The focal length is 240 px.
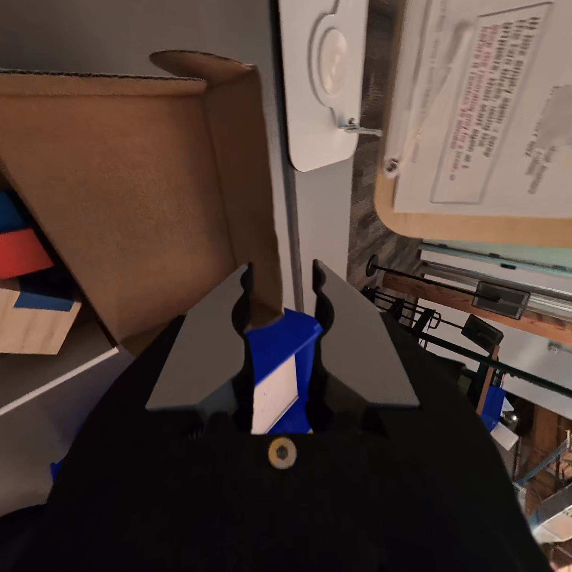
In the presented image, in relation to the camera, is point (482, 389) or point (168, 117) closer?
point (168, 117)

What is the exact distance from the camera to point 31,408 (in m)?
0.195

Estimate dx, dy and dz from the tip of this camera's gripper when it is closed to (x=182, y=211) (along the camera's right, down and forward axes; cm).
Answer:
(-6.9, -3.8, 1.1)

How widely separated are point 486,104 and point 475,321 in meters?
2.823

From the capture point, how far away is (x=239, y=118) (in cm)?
13.6

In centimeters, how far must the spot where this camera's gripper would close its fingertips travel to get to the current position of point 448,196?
18.8

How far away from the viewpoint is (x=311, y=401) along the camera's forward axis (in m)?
0.435

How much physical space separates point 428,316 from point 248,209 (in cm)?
236.6

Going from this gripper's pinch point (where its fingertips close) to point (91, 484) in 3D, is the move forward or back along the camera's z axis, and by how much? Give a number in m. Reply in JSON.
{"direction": "back", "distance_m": 0.104}

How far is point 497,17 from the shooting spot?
163 mm

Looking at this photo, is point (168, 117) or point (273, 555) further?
point (168, 117)

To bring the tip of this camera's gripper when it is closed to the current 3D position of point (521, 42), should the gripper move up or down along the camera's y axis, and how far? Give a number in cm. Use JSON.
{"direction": "up", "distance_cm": 15.4}

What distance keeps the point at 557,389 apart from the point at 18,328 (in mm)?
2057

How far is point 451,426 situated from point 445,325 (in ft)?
17.286

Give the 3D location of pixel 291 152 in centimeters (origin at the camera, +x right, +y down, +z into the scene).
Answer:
(0.7, -16.9, 30.5)

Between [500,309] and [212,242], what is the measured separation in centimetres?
253.2

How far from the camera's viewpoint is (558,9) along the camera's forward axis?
15.3 centimetres

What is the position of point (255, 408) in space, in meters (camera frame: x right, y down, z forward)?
(-0.043, 0.175, 0.343)

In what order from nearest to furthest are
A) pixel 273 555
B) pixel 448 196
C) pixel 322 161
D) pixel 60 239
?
pixel 273 555
pixel 60 239
pixel 448 196
pixel 322 161

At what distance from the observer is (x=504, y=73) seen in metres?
0.175

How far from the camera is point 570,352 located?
3.645 meters

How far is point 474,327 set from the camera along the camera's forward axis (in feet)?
7.830

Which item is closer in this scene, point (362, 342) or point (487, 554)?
point (487, 554)

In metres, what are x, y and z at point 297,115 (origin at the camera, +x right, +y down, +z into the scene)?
(0.014, -0.208, 0.293)

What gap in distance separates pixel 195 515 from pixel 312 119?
37.6 cm

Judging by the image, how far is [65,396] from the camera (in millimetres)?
211

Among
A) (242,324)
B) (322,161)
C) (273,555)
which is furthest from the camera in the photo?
(322,161)
